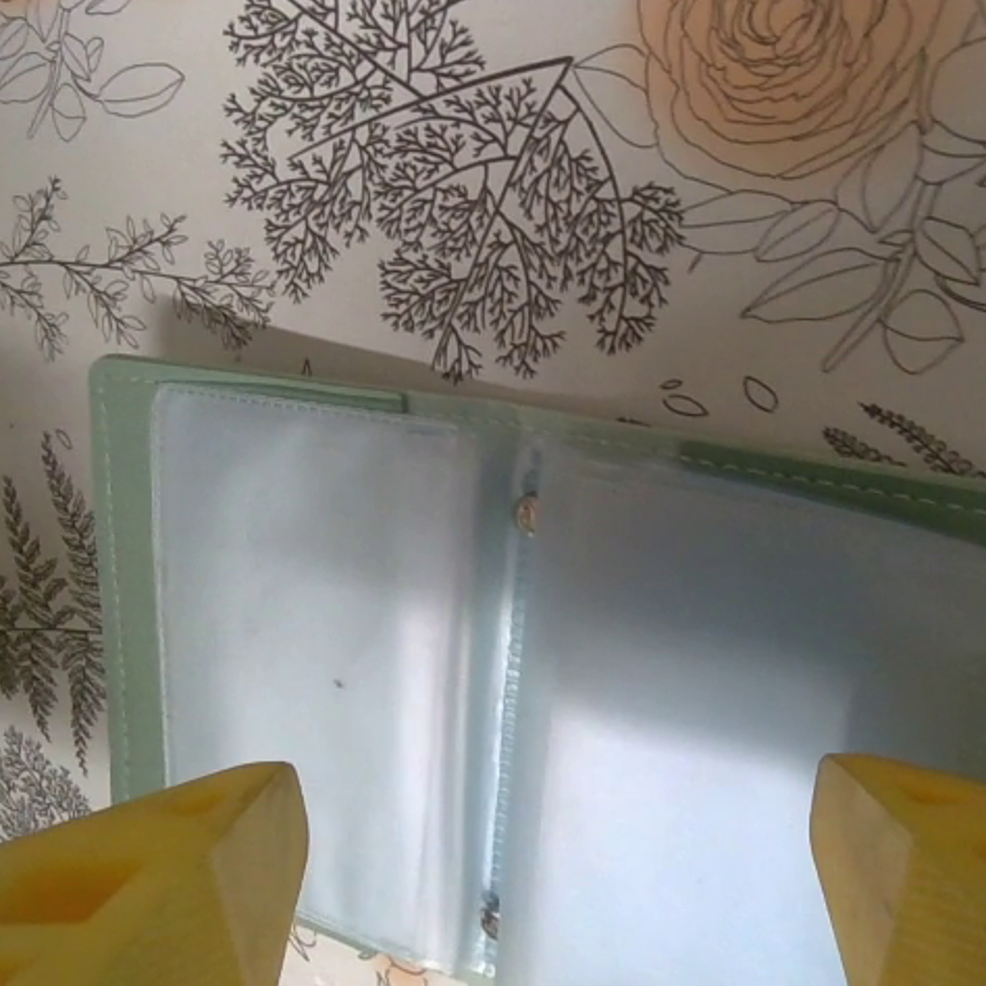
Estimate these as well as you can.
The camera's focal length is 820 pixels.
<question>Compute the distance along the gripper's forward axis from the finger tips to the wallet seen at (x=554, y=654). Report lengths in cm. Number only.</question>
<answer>3.4</answer>
